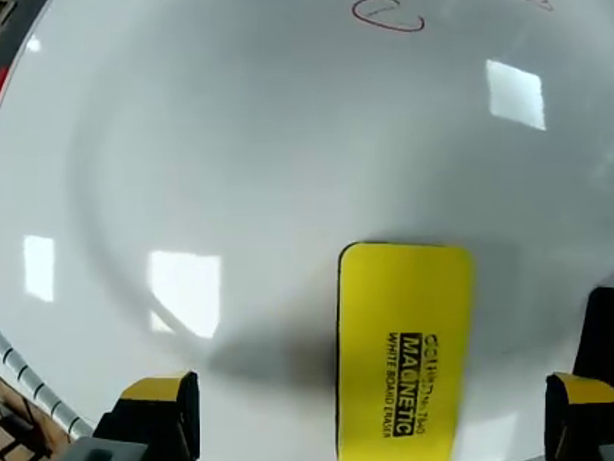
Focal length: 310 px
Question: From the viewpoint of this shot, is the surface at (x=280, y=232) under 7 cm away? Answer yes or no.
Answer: No.

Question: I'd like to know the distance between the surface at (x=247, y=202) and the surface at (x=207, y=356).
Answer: 7.3 cm.

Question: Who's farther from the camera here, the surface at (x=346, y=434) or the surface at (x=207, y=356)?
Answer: The surface at (x=207, y=356).

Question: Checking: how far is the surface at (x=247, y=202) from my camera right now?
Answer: 13.4 cm.

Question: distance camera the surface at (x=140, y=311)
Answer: 13.4 cm.

